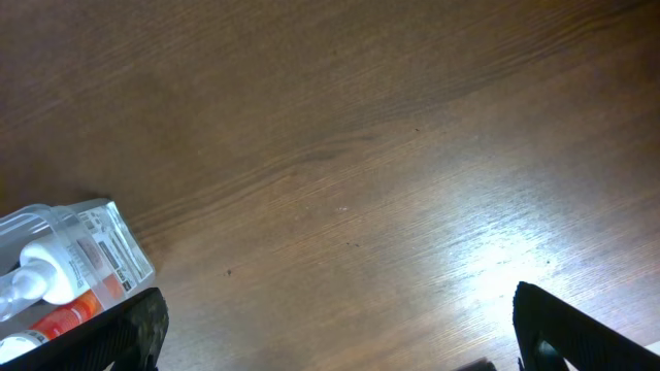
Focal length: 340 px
Relative move from jaws to the white cap near 19,343?
Answer:
Left by 9.4 inches; down by 5.8 inches; forward by 4.3 inches.
